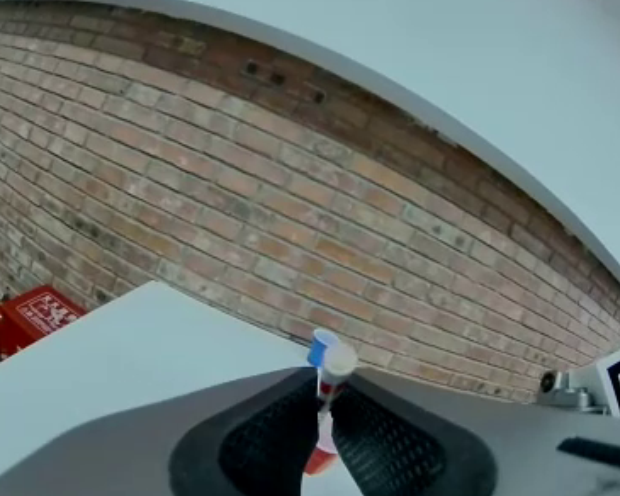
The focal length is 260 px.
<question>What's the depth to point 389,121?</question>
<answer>Roughly 64 cm.</answer>
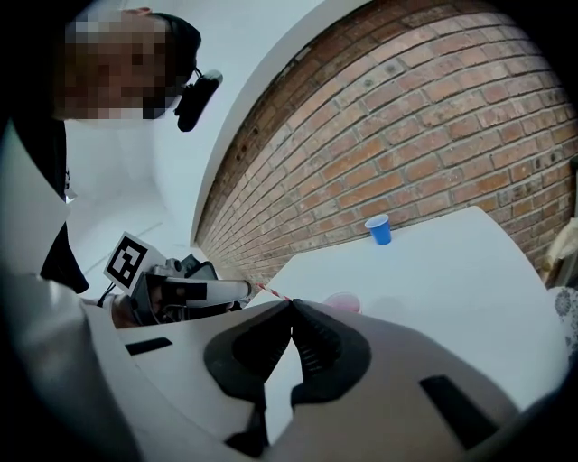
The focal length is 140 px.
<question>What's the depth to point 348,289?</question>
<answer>Roughly 33 cm.</answer>
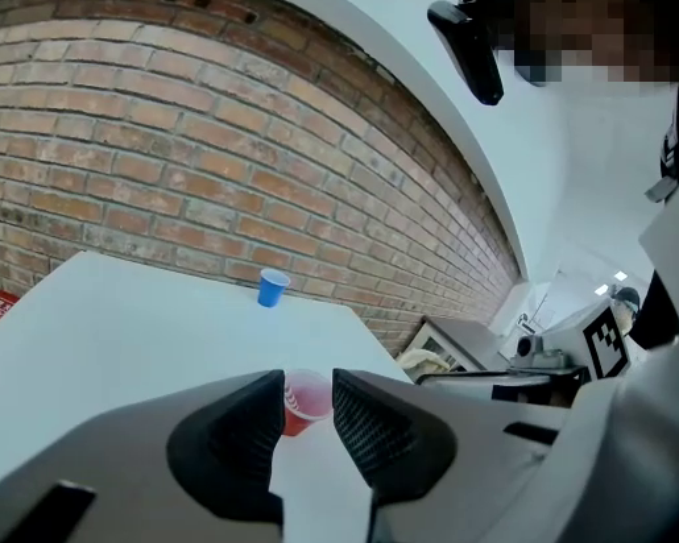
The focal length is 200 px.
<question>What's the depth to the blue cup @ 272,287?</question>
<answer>Roughly 46 cm.</answer>
